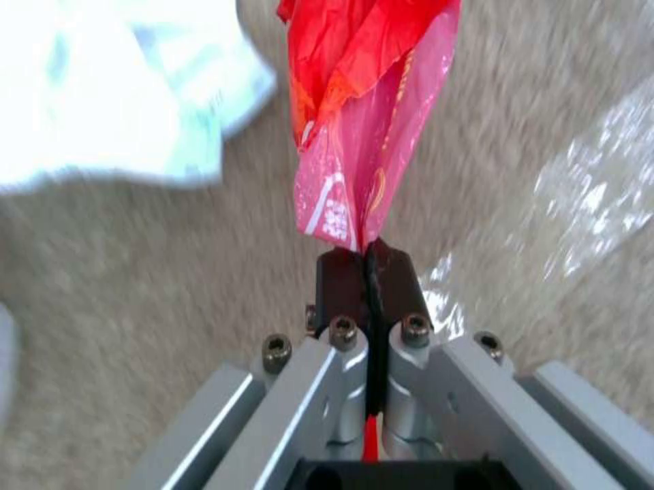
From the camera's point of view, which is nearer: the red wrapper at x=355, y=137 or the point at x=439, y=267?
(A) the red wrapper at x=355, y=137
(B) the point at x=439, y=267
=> A
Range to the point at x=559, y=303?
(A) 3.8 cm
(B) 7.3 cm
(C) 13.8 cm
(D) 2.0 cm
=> C
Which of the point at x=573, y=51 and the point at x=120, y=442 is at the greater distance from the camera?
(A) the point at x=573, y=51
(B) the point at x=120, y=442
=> A
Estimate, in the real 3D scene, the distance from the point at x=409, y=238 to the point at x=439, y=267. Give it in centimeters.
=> 1.5 cm
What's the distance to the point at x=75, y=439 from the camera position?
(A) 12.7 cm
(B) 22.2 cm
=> A
